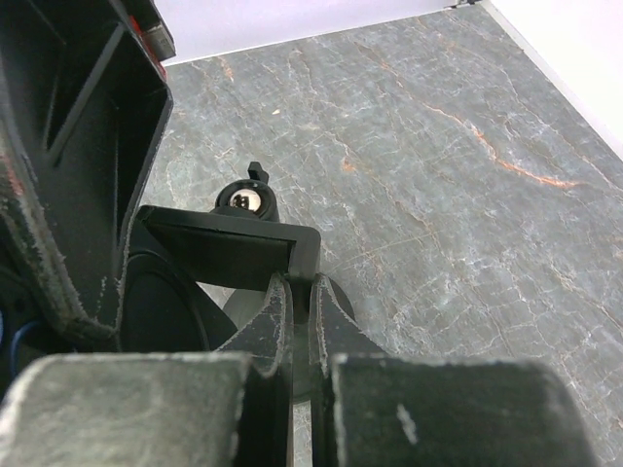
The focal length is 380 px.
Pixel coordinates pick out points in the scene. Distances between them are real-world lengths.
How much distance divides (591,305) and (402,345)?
0.16m

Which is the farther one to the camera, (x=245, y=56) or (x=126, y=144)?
(x=245, y=56)

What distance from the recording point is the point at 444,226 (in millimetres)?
354

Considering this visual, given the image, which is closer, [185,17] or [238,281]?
[238,281]

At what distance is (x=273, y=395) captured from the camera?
0.148ft

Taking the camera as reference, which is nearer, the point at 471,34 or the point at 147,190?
the point at 147,190

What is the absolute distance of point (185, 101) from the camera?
19.30 inches

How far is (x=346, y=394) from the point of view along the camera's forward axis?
0.03 metres

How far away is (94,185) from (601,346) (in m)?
0.35

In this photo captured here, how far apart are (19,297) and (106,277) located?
1.5 centimetres

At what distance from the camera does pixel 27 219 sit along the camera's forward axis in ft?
0.22

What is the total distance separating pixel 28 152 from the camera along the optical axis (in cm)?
6.8

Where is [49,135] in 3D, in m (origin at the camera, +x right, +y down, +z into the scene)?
(-0.052, -0.020, 0.076)

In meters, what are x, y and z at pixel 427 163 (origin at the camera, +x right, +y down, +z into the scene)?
(0.123, -0.073, 0.396)

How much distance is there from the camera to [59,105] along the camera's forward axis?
83mm

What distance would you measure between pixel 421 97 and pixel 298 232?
14.68 inches

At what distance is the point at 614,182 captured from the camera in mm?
362
